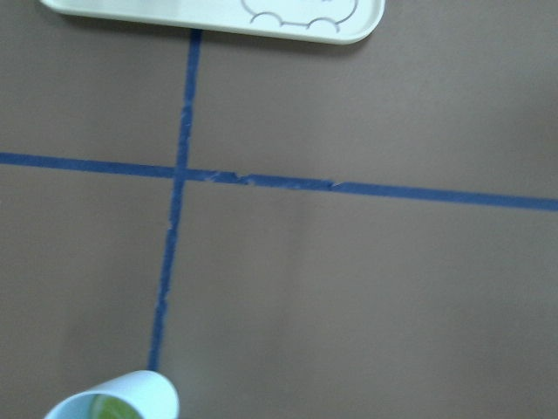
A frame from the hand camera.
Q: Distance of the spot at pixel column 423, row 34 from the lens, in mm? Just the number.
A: 354
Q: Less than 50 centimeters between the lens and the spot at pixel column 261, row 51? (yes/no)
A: yes
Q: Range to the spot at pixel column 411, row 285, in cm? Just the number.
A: 33.0
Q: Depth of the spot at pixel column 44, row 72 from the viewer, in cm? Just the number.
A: 35.2
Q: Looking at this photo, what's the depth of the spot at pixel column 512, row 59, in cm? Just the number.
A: 35.1
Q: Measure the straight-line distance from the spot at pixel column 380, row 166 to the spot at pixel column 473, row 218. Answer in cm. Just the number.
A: 8.8
